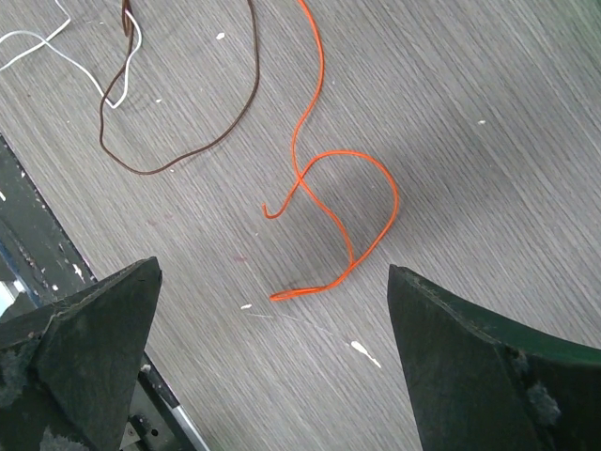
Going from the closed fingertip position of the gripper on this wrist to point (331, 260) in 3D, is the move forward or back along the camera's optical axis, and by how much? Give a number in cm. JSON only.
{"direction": "forward", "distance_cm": 12.7}

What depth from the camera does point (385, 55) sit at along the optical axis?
25.0 cm

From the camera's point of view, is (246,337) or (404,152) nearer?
(404,152)

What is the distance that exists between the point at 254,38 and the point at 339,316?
7.58 inches

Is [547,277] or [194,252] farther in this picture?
[194,252]

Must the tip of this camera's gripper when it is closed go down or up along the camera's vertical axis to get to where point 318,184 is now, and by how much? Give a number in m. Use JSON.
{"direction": "up", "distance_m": 0.044}

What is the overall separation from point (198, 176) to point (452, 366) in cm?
22.7

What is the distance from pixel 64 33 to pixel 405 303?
0.31 m

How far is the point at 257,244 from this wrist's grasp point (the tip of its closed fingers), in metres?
0.14

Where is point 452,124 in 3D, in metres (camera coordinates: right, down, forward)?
(0.091, -0.061, 0.249)

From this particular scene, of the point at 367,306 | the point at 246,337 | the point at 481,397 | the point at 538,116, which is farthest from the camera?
the point at 246,337

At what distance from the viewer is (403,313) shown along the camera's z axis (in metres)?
0.13

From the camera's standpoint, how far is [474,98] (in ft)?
0.80

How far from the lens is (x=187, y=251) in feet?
0.97

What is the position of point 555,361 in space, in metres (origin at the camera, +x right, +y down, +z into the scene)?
(0.039, 0.021, 0.064)

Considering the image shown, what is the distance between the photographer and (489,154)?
0.813 ft

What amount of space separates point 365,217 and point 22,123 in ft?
0.90

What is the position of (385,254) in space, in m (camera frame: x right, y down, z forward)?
(0.055, 0.019, 0.268)

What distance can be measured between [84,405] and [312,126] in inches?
8.32

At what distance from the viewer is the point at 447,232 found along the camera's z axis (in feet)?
0.85

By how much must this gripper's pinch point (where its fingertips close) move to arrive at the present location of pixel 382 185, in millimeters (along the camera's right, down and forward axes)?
(63, -43, 113)

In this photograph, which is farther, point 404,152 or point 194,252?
point 194,252

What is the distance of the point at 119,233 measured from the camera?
0.30m

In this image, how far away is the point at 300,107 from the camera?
0.26 m

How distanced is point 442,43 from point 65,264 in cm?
31.7

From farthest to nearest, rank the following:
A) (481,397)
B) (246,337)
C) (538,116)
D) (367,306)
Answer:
(246,337) → (367,306) → (538,116) → (481,397)

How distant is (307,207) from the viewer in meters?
0.27
